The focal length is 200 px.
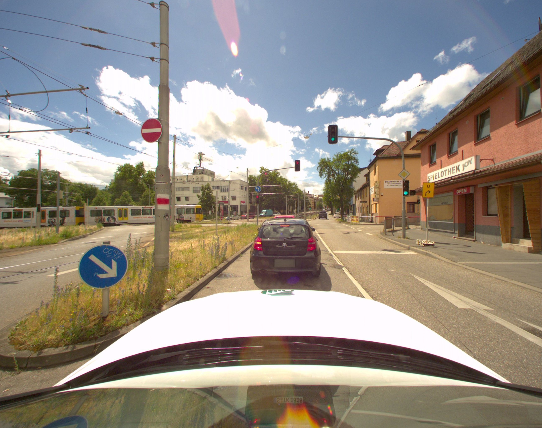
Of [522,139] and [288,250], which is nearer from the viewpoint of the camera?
[288,250]

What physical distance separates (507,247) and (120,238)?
66.4ft

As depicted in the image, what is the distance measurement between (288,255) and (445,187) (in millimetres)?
11827

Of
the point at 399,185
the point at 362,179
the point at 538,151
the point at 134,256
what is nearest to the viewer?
the point at 134,256

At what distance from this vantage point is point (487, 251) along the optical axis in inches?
281

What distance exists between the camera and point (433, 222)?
44.9 ft

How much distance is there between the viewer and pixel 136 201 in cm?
6606

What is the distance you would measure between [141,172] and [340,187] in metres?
69.0

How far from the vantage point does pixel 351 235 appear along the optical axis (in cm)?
1402

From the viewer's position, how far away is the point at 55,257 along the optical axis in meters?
7.65

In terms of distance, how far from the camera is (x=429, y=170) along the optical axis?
14147 mm

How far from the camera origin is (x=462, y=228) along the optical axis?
36.0 feet

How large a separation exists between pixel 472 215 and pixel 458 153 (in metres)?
3.38

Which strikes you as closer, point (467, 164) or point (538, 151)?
point (538, 151)

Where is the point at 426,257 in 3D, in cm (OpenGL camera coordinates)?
(507, -149, -680)

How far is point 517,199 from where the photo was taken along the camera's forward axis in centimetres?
788

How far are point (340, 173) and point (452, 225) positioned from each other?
27009 millimetres

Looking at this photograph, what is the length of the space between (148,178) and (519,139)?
3271 inches

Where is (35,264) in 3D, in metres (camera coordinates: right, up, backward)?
(-7.70, -1.65, -6.53)

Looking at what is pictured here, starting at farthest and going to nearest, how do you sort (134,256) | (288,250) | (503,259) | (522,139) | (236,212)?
1. (236,212)
2. (522,139)
3. (503,259)
4. (288,250)
5. (134,256)

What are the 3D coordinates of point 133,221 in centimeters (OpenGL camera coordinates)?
(-2459, -146, -3531)

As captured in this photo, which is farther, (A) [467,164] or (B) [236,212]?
(B) [236,212]

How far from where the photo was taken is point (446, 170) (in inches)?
421
